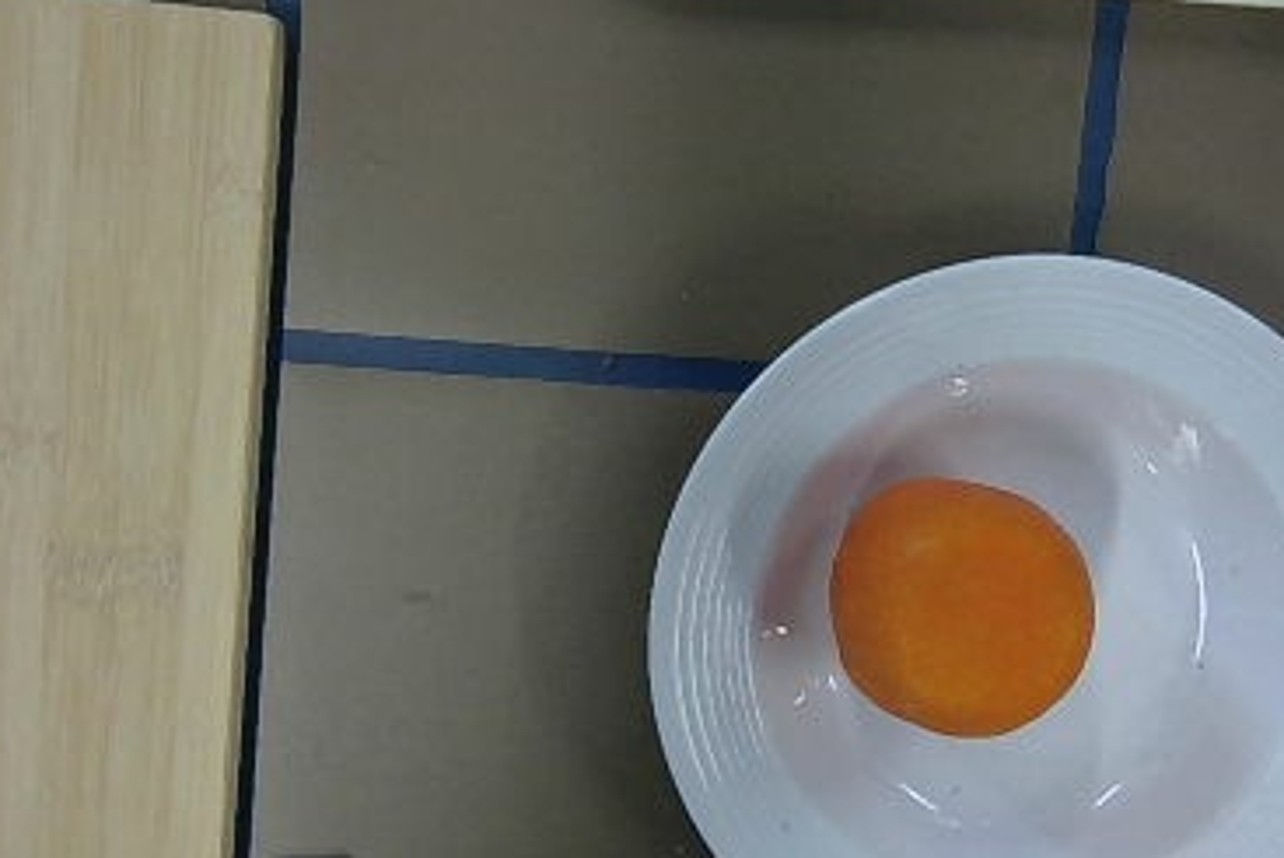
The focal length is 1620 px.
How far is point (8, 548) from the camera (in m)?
0.468
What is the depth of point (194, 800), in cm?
47.9
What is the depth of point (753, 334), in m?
0.486
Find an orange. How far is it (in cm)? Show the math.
Position in the image: (956, 586)
Endpoints: (830, 605), (1093, 605)
Size in the image = 1093 - 830 = 263 px
Real size ~ 7.1 cm
Distance = focal length * real size / size in the image = 1620 * 7.1 / 263 = 43.7 cm
